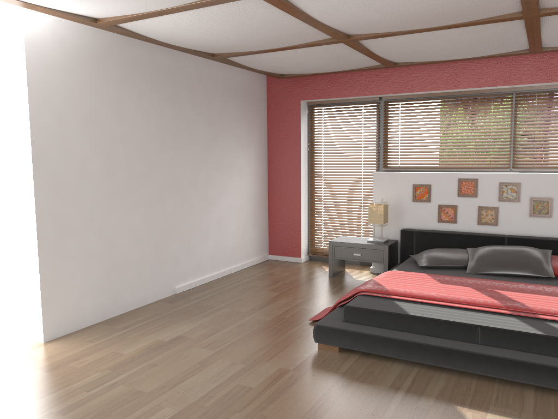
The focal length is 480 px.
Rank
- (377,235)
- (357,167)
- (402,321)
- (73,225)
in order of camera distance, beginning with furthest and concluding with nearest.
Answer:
(357,167), (377,235), (73,225), (402,321)

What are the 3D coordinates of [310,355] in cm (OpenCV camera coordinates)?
(22, 103, 340)

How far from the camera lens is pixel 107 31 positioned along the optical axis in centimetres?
408

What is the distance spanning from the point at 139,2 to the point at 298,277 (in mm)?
3505

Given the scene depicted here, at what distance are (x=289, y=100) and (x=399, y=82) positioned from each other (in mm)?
1425

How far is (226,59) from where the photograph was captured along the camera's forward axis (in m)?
4.91

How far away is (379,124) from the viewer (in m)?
5.91

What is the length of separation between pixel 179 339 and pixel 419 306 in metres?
1.82

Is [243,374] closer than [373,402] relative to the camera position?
No

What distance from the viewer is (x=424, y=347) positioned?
312 cm

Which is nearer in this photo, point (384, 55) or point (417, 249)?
point (384, 55)

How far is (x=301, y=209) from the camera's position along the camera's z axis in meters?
6.32

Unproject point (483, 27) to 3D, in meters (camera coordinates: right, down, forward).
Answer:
(1.57, -1.40, 3.71)

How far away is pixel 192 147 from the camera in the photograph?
16.8 feet

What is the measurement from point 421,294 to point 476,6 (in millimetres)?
2022

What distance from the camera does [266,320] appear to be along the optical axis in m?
4.14

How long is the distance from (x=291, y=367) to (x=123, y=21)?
2681 mm

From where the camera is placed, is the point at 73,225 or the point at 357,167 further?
the point at 357,167

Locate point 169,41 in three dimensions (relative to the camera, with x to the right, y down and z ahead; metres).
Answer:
(-0.92, -1.40, 4.05)

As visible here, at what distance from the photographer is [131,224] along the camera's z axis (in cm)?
441

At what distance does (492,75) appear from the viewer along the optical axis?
5.07 metres

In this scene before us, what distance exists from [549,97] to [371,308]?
3.23 m

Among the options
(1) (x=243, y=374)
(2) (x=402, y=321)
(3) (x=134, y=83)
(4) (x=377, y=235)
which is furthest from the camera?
(4) (x=377, y=235)
